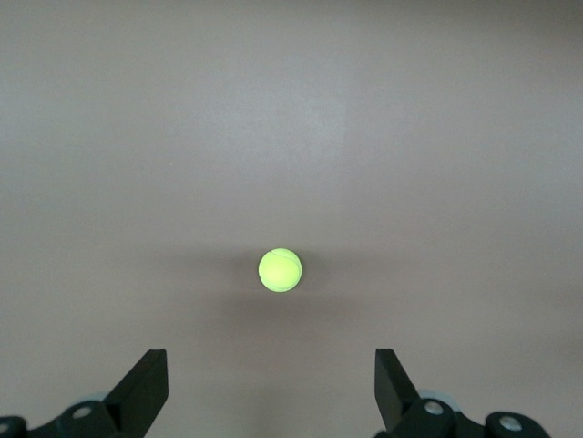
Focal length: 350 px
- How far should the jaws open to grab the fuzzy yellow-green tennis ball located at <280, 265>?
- 5.9 centimeters.
